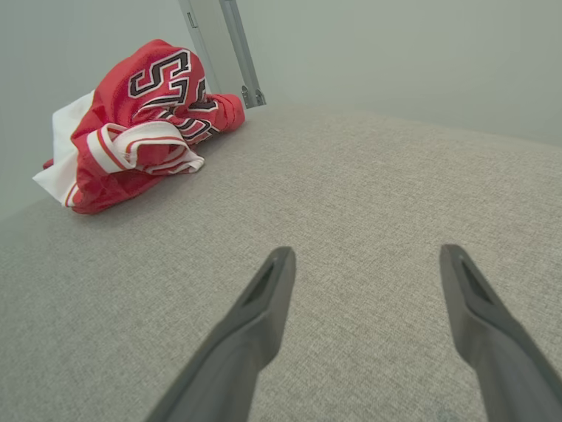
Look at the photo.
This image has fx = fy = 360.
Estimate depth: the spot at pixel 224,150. 16.4 inches.
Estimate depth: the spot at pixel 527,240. 7.5 inches.
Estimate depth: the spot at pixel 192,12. 37.6 inches.
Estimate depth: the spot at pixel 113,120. 13.7 inches.
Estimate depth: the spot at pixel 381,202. 10.2 inches.
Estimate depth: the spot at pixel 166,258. 10.8 inches.
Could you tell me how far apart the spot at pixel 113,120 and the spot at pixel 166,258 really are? 5.8 inches.
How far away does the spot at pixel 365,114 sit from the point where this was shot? 16.0 inches.
